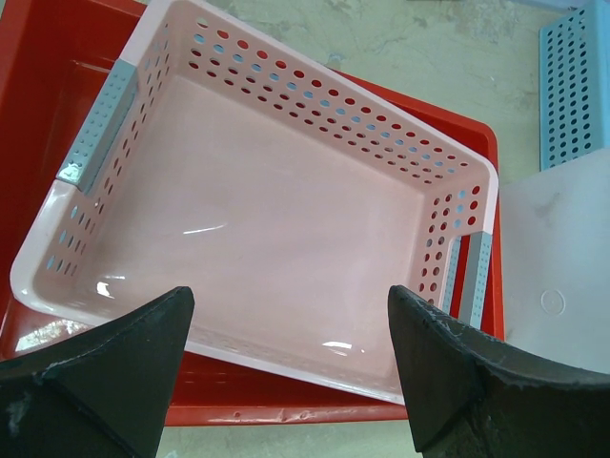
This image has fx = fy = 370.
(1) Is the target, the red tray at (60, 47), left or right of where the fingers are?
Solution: Left, as far as I can tell.
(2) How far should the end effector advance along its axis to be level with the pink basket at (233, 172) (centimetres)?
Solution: 17.0 centimetres along the approach axis.
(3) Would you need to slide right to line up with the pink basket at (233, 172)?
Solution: no
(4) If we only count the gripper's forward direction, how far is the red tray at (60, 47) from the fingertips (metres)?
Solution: 0.209 metres ahead.
